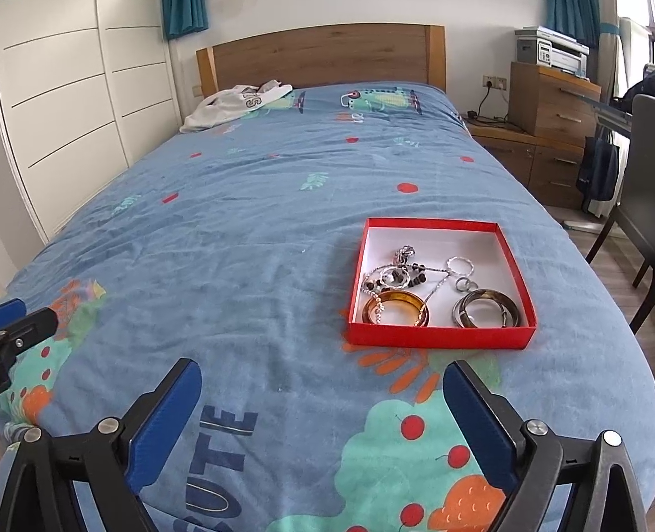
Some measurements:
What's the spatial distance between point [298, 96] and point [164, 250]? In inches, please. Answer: 49.7 inches.
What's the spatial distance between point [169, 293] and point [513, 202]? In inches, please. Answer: 26.0 inches.
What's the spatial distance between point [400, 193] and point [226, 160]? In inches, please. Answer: 21.7 inches.
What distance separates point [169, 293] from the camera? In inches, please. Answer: 16.2 inches.
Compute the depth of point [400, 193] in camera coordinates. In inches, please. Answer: 23.5 inches.
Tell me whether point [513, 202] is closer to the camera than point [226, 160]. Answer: Yes.
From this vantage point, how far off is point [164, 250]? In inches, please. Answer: 19.6 inches.
